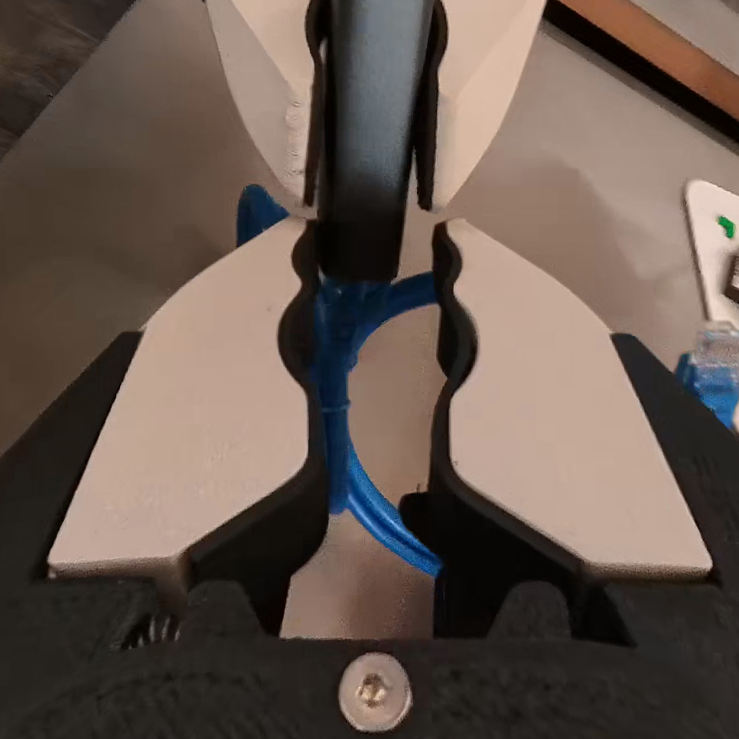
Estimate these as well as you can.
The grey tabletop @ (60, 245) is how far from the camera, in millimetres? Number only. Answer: 262
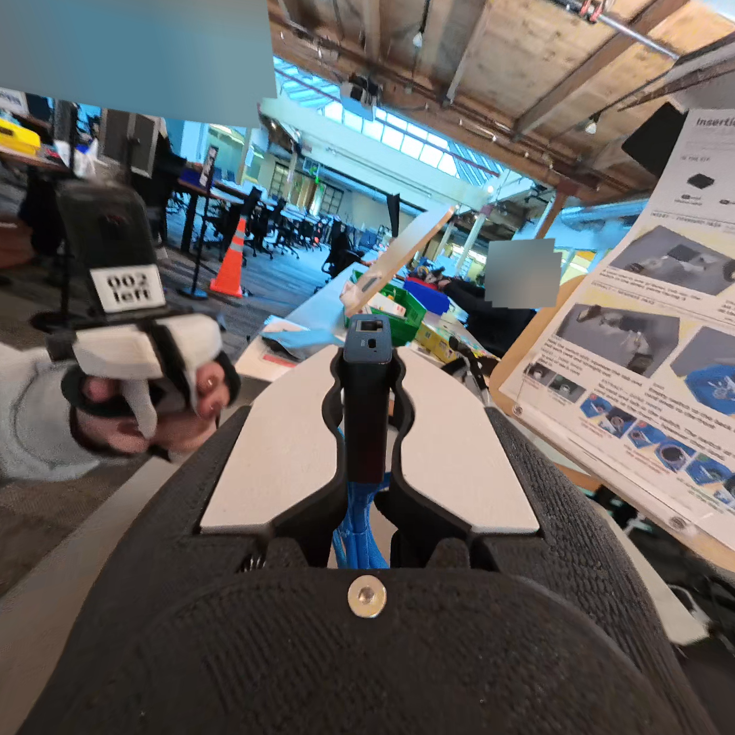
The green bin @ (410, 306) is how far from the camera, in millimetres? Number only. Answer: 1044
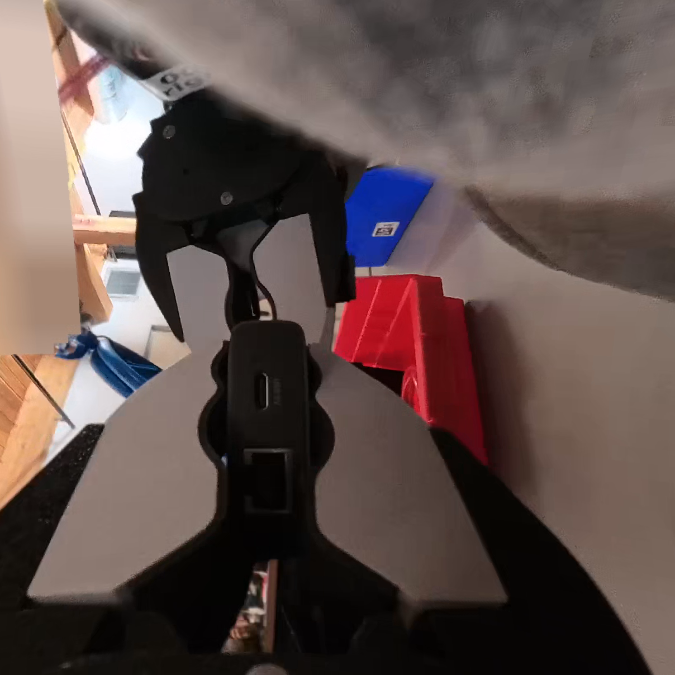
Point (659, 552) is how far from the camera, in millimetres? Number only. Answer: 205
